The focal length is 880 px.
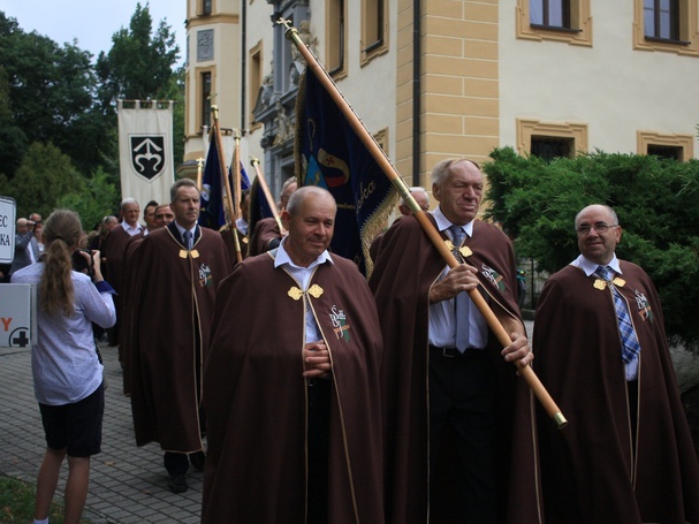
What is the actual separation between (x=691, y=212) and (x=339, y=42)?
1527 cm

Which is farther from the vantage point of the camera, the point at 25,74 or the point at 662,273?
the point at 25,74

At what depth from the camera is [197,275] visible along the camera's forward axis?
22.4 ft

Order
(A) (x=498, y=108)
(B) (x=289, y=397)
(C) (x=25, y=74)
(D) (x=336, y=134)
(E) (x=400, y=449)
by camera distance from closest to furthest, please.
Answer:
(B) (x=289, y=397) < (E) (x=400, y=449) < (D) (x=336, y=134) < (A) (x=498, y=108) < (C) (x=25, y=74)

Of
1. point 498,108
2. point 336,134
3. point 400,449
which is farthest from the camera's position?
point 498,108

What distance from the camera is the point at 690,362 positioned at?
917 cm

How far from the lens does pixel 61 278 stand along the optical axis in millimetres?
4804

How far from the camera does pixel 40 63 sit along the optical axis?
5802 cm

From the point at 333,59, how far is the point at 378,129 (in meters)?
3.83

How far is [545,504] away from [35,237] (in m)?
14.3

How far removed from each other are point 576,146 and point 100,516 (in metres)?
12.7

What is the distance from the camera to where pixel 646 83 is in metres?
16.7

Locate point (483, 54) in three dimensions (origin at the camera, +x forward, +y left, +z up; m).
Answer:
(15.54, -2.37, 3.68)

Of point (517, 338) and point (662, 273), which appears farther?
point (662, 273)

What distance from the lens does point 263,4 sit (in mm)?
26168

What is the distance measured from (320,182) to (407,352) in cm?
145

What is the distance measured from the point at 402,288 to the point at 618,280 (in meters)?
1.31

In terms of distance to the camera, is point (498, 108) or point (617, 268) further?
point (498, 108)

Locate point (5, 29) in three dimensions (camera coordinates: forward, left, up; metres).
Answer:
(59.02, 22.98, 15.53)

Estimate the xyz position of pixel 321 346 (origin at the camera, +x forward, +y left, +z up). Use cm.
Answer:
(386, 12, -37)

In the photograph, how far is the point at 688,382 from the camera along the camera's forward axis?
8.23 metres

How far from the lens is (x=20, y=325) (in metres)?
3.98

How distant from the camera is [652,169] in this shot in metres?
6.21
